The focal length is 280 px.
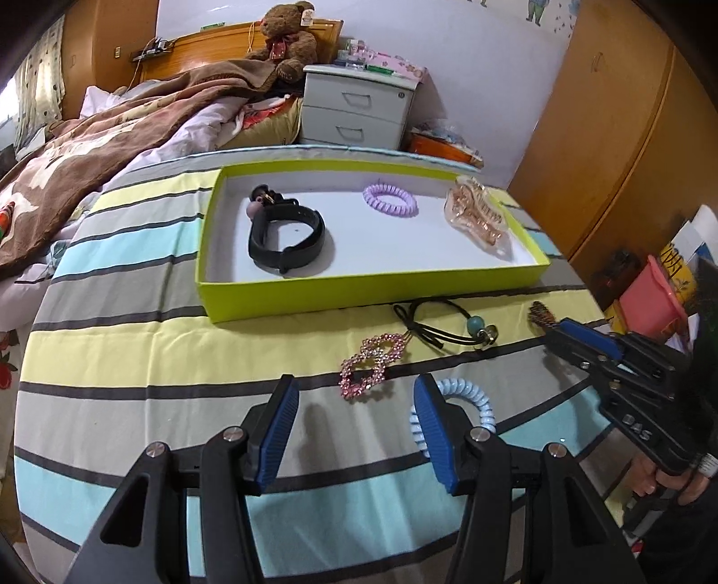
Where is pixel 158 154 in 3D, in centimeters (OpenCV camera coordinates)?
(-39.5, -31.1, 38.5)

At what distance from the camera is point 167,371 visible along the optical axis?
0.417 ft

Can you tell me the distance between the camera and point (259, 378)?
0.139 meters

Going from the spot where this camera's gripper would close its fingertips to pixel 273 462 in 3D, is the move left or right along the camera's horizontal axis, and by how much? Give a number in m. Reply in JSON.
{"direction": "left", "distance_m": 0.026}

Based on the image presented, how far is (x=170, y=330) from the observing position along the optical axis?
142 millimetres

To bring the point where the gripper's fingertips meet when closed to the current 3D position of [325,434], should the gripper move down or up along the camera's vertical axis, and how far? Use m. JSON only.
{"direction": "down", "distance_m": 0.028}

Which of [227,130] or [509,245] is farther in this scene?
[227,130]

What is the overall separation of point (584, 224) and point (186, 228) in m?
0.915

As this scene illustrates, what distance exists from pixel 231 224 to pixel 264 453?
188mm

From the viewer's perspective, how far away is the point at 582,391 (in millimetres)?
168

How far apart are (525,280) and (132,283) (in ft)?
1.062

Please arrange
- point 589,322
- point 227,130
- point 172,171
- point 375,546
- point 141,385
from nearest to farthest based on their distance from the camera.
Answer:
point 375,546 → point 141,385 → point 589,322 → point 172,171 → point 227,130

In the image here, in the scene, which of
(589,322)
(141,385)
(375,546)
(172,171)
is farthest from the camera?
(172,171)

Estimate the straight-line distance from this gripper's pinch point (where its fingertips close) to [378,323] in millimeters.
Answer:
53

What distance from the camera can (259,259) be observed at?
17.2 cm

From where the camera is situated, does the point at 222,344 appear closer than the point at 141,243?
Yes

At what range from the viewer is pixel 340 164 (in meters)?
0.242

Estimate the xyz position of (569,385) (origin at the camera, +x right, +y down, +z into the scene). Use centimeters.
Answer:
(17.6, 6.3, 17.0)

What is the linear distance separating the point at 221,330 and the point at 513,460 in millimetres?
157

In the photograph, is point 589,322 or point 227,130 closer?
point 589,322

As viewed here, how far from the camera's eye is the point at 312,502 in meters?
0.105

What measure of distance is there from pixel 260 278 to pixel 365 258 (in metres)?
0.078

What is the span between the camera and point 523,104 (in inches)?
35.03

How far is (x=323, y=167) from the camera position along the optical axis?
24.0 cm

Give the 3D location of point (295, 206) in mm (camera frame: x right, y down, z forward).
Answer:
(-48, -82, 206)

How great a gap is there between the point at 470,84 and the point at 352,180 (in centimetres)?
128.5

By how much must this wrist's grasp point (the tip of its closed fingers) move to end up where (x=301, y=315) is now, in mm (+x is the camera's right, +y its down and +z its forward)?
(-32, -31, 36)
